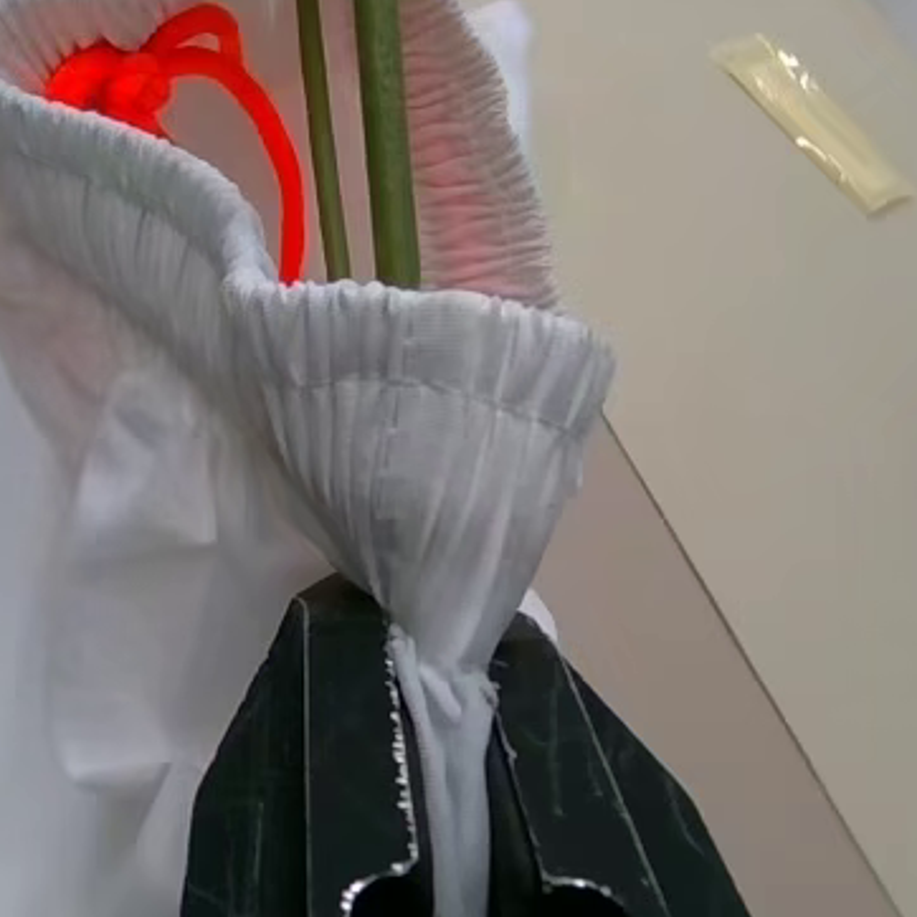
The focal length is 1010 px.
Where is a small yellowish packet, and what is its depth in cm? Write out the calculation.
Pixel: (814, 122)
Endpoints: (734, 38), (898, 207)
Size in pixels = sqrt((898 - 734)^2 + (207 - 38)^2) = 235 px
Physical size ≈ 13.4 cm
Depth = focal length * physical size / size in pixels = 1010 * 13.4 / 235 = 57.6 cm
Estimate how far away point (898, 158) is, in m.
0.569
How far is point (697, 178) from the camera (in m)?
0.473
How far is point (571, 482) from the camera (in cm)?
7.7
